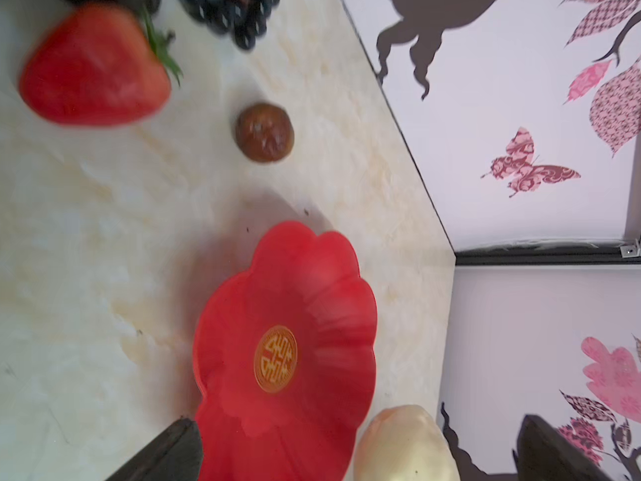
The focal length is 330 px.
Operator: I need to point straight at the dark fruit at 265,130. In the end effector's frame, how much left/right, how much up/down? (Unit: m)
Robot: To line the gripper up with the dark fruit at 265,130 in its own frame, it should move 0.076 m left and 0.044 m up.
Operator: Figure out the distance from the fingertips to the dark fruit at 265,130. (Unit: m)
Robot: roughly 0.255 m
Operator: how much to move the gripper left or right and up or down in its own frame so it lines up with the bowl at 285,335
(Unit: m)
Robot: The in-plane displacement from the gripper axis to the bowl at 285,335 amounts to 0.072 m left and 0.146 m down.
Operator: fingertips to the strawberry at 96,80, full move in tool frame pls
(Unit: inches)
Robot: Move the gripper 5.7 in left, 3.3 in up and 5.7 in forward.
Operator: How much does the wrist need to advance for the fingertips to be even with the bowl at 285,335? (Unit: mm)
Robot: 214 mm in the pointing direction.
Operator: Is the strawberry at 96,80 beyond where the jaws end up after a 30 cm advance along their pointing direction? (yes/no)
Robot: no
